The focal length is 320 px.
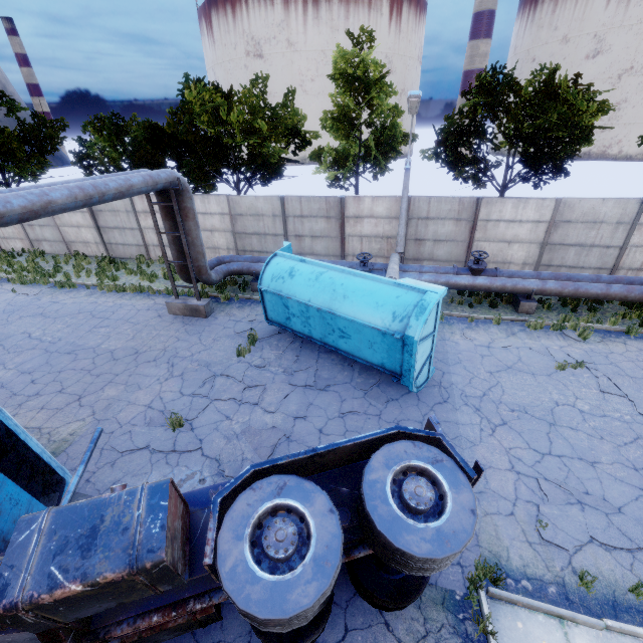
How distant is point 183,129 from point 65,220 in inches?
384

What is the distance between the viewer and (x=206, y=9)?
222ft

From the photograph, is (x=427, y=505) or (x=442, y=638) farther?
(x=442, y=638)

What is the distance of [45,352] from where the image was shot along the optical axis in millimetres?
11102

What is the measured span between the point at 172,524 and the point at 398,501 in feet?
8.09

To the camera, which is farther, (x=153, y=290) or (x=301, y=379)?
(x=153, y=290)

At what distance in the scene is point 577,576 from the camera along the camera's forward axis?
5148mm

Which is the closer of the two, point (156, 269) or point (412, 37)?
point (156, 269)

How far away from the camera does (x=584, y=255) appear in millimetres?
13609

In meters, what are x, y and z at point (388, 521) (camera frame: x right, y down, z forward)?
(0.70, 2.10, 3.37)

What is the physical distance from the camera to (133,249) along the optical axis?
19000mm

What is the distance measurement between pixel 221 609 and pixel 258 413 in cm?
399

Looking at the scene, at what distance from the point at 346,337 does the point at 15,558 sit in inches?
286

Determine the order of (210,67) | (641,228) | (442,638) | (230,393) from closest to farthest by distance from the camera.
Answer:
1. (442,638)
2. (230,393)
3. (641,228)
4. (210,67)

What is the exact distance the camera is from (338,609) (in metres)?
4.88

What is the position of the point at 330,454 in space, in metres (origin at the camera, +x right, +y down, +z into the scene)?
(0.11, 1.71, 4.14)

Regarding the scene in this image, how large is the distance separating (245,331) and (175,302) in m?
3.36

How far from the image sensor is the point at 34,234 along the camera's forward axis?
796 inches

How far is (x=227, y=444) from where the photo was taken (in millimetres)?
7461

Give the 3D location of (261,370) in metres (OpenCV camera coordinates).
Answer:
(-1.84, 1.50, 9.90)

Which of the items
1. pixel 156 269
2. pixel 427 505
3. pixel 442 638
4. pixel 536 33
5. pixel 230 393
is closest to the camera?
pixel 427 505

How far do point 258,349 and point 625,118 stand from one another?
271ft

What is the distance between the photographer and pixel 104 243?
1923 cm
